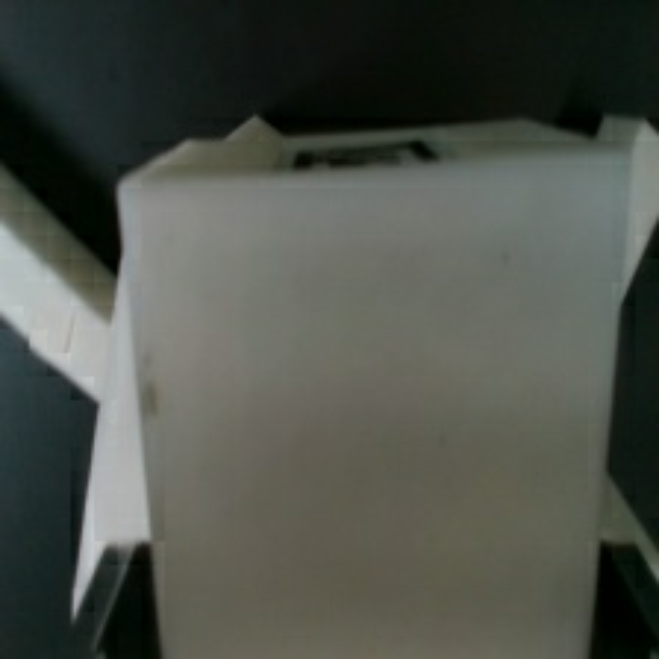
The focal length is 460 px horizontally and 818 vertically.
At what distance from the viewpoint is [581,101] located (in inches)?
8.50

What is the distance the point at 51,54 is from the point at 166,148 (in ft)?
0.178

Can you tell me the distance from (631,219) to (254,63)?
16.6 cm

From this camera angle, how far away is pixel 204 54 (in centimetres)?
21.0

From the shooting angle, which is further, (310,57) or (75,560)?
(75,560)

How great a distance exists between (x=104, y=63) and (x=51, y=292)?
0.204ft

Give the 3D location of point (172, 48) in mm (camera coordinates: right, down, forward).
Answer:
(-73, -70, 210)

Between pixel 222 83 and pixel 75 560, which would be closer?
pixel 222 83

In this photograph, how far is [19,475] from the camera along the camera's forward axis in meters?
0.241

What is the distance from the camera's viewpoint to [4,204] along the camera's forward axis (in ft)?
0.666

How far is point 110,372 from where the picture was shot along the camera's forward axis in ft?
0.685

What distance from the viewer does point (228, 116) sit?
0.704 feet

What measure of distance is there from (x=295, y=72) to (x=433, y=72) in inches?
2.49

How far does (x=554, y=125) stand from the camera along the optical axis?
0.714ft

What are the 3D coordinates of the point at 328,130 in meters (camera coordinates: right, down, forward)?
(-0.003, -0.051, 0.216)

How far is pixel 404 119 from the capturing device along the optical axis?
8.51 inches

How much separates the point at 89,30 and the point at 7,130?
48 mm

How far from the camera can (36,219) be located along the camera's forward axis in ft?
0.687

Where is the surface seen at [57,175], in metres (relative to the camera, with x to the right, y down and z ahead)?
(-0.129, -0.039, 0.217)

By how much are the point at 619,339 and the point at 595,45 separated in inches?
3.23
